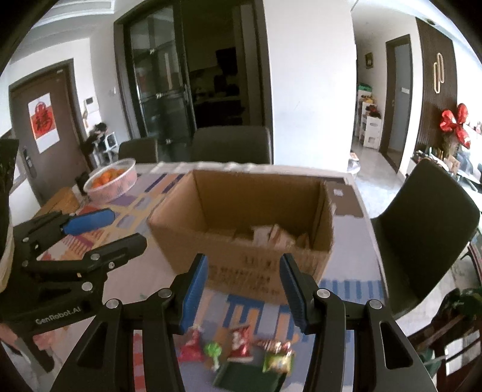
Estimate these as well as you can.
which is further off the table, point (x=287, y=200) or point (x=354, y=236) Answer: point (x=287, y=200)
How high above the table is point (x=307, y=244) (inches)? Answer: 1.5
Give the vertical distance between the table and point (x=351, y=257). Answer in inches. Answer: 0.0
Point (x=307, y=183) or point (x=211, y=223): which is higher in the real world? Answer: point (x=307, y=183)
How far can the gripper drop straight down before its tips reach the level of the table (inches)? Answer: 7.2
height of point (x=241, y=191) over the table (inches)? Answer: 4.6
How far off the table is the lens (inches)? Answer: 11.5
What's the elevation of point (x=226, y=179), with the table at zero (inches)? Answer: 5.4
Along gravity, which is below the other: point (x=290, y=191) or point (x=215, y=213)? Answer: point (x=215, y=213)
